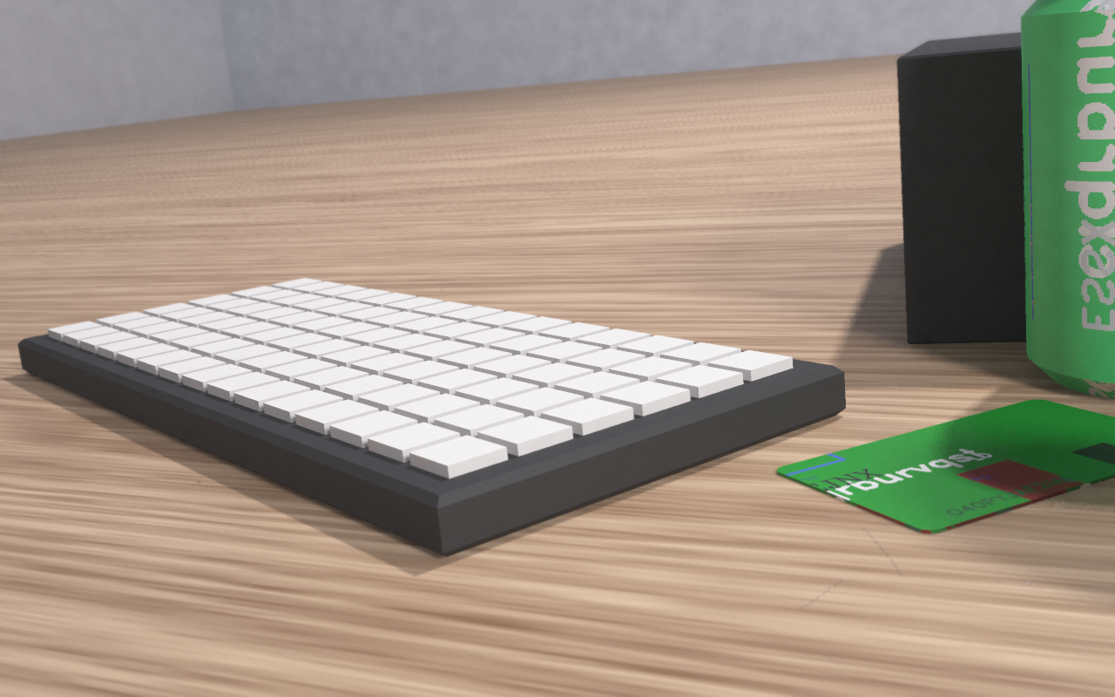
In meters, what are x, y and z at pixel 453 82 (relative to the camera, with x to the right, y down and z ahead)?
(-0.352, -0.899, 4.430)

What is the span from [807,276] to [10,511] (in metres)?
0.335

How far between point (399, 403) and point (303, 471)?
1.31 inches

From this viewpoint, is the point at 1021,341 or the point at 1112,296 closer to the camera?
the point at 1112,296

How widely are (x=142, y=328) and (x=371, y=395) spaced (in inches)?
6.79

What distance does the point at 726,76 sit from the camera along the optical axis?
10.779 feet

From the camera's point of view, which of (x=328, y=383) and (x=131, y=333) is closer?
(x=328, y=383)

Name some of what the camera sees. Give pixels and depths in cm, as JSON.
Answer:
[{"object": "card", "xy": [969, 465], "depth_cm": 30.2}]

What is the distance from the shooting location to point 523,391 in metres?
0.345

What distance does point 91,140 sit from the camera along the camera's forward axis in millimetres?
3125

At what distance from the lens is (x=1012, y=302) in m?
0.409

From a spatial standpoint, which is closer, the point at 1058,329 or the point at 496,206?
the point at 1058,329

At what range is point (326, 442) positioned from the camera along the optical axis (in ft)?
1.067

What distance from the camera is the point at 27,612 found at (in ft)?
0.894

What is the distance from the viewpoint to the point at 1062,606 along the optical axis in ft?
0.752

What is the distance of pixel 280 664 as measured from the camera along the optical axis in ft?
0.777

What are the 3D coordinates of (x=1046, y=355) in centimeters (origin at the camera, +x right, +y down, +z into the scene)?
(13.3, 0.2, 35.5)

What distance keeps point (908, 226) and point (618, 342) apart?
0.102 m
